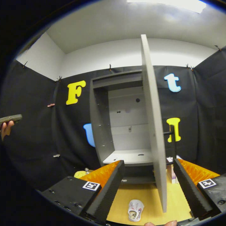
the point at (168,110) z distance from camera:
35.5 inches
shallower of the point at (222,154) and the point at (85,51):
The point at (222,154)
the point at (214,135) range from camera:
23.2 inches
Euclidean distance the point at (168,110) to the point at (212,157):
30.5 inches
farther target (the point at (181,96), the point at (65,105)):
The point at (65,105)
